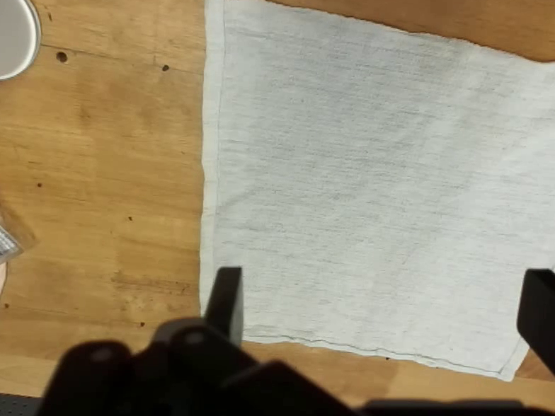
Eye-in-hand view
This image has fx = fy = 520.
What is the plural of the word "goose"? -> Geese
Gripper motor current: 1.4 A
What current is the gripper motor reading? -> The gripper motor current reads 1.4 A.
Determine whether pixel (353, 298) is positioned farther from the camera than pixel (511, 149). -> Yes
The towel near (396, 168) vs pixel (274, 372): is the first one nearer the camera? -> No
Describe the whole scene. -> The camera looks down at a wooden surface with dark knots, where a whitish cloth is laid out nearly flat. Black gripper parts reach in from the bottom and right edges. At the left edge, a round white object and something in clear plastic are only partly in view.
depth of pixel (66, 89)
In centimetres, please. -> Roughly 48.7 cm
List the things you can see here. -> There is a pale cloth, a wooden surface, a black gripper, part of a round white object and part of a clear plastic item.
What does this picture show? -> A pale cloth lies spread out on a wooden surface, with a dark gripper at the bottom of the view.
